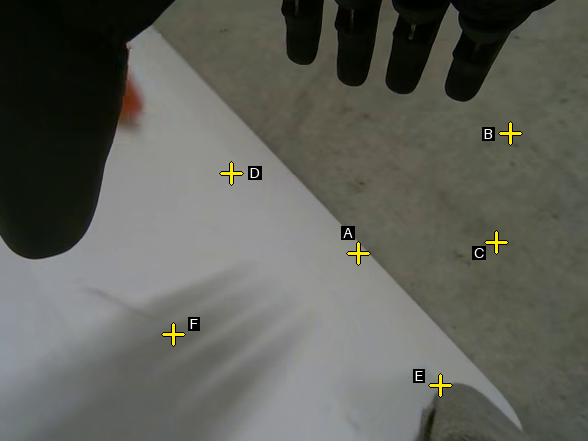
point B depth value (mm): 590
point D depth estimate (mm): 525
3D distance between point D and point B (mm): 425
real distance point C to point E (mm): 252
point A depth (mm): 653
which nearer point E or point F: point F
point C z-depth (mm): 614
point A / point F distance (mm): 436
